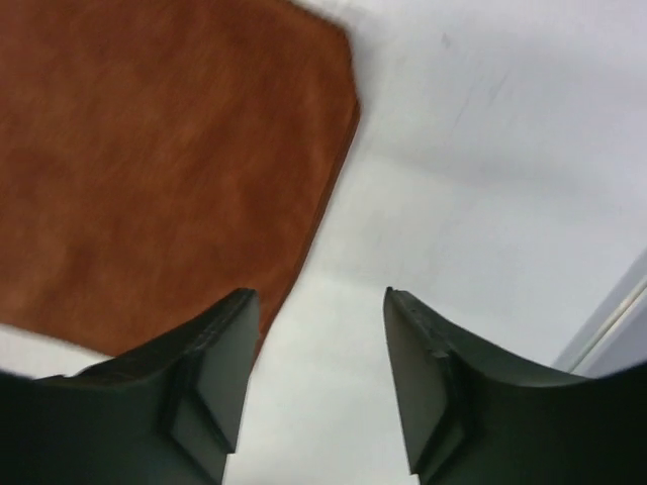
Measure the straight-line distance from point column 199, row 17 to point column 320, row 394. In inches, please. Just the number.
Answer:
11.2
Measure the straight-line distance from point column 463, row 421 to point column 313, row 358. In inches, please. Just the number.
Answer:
10.1
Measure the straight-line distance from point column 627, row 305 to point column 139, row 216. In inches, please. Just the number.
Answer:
13.6
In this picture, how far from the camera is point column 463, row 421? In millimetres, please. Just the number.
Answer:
66
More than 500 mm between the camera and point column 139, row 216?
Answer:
no
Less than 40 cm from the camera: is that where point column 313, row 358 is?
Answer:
yes
